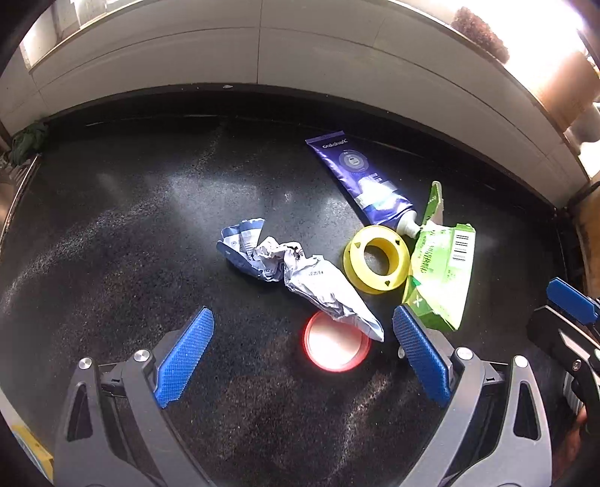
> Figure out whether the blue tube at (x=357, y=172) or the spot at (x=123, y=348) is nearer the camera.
The spot at (x=123, y=348).
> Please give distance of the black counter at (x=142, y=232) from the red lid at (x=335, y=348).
Approx. 19.4 centimeters.
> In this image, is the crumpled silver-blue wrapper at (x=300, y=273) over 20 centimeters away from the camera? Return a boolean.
False
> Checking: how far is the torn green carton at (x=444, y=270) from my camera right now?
Approx. 15.4 centimeters.
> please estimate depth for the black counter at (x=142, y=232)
Approx. 17.7 centimeters.
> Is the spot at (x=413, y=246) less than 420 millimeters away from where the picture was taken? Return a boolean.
True
